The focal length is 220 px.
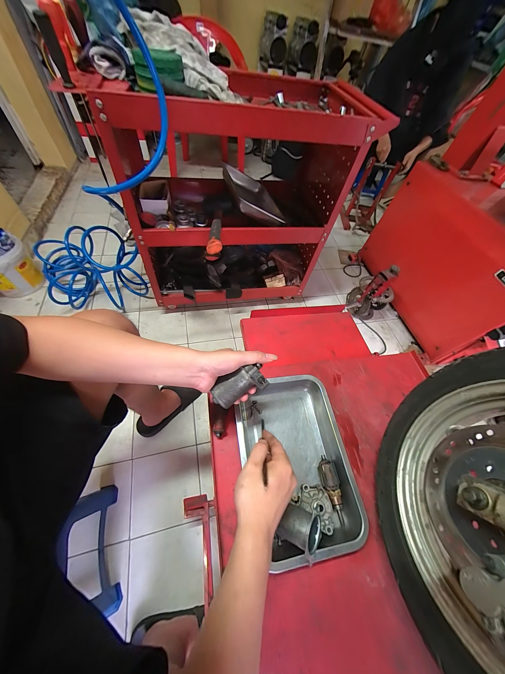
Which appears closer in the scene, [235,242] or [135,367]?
[135,367]

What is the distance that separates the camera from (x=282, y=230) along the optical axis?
778 mm

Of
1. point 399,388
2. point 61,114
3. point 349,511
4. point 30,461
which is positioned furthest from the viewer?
point 61,114

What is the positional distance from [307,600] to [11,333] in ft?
1.94

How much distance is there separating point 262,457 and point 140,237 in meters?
0.70

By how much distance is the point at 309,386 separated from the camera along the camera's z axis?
0.53 metres

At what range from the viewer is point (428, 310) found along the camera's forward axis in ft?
3.56

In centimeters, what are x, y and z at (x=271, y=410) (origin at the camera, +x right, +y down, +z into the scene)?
(4.4, 16.8, 51.3)

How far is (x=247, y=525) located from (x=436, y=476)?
0.944 ft

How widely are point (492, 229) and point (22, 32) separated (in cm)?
243.1

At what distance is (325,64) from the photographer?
169.7 centimetres

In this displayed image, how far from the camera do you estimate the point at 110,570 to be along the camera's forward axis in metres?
0.57

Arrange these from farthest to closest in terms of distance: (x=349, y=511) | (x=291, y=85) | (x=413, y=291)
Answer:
(x=413, y=291) → (x=291, y=85) → (x=349, y=511)

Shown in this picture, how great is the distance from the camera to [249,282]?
104.9cm

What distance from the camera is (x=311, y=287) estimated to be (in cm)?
120.6

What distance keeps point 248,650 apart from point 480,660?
10.50 inches

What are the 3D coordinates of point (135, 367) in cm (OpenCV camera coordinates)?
(-17.0, 4.4, 32.4)

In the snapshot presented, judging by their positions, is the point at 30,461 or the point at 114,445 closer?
the point at 30,461

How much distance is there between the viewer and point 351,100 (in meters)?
0.68

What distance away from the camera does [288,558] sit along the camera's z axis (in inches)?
13.93

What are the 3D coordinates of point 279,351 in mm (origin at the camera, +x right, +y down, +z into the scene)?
(72, 40, 603)

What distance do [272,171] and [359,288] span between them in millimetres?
1562

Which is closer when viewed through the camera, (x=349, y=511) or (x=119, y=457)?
(x=349, y=511)
